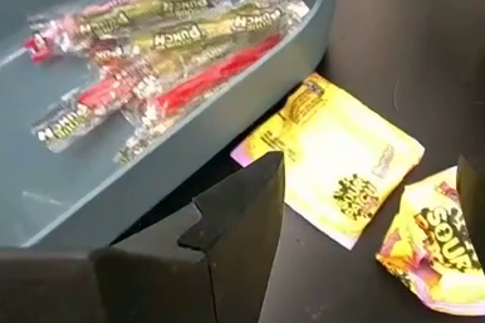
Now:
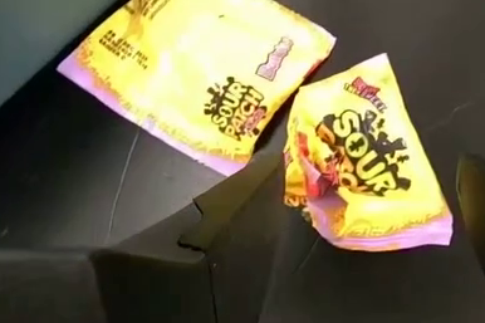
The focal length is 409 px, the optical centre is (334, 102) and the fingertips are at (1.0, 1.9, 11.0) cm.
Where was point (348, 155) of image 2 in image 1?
[437, 239]
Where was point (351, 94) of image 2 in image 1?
[439, 194]
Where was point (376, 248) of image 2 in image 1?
[457, 312]
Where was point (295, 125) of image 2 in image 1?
[400, 213]
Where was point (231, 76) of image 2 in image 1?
[355, 173]
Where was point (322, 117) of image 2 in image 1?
[420, 210]
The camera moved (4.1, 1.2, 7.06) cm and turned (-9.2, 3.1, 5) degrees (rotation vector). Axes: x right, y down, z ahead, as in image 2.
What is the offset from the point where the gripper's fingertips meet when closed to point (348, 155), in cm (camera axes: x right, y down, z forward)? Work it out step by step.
In image 1: (437, 239)
Lens distortion: small
Corrected for the turn = (437, 239) rotated by (9.2, -3.1, -5) degrees = (419, 160)
Shift in x = 419 - 348 = 71 px
Pixels from centre = 419 - 334 = 85 px
Depth = (focal length × move right - pixels from centre × move ahead) / shift = (409 × 4.1 - 85 × 7.06) / 71 = (1676.9 - 600.1) / 71 = 1076.8 / 71 = 15.2 cm
Right of the camera = (x - centre x) × depth / focal length = (348 - 334) × 15.2 / 409 = 0.5 cm
Down from the camera = (y - centre y) × depth / focal length = (155 - 102) × 15.2 / 409 = 2.0 cm
From the fingertips = (right, down, depth) - fingertips = (0.5, 2.0, 15.2) - (1.0, 1.9, 11.0) = (-0.5, 0.1, 4.2) cm
Is that point where the fingertips would close? no
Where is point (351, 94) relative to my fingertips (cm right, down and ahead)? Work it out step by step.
In image 1: (439, 194)
Lens distortion: small
Corrected for the turn = (439, 194) rotated by (9.2, -3.1, -5) degrees = (418, 118)
Shift in x = 418 - 351 = 67 px
Pixels from centre = 418 - 334 = 84 px
Depth = (focal length × move right - pixels from centre × move ahead) / shift = (409 × 4.1 - 84 × 7.06) / 67 = (1676.9 - 593.04) / 67 = 1083.86 / 67 = 16.2 cm
Right of the camera = (x - centre x) × depth / focal length = (351 - 334) × 16.2 / 409 = 0.7 cm
Down from the camera = (y - centre y) × depth / focal length = (94 - 102) × 16.2 / 409 = -0.3 cm
From the fingertips = (right, down, depth) - fingertips = (0.7, -0.3, 16.2) - (1.0, 1.9, 11.0) = (-0.3, -2.2, 5.2) cm
Is that point where the fingertips would close? no
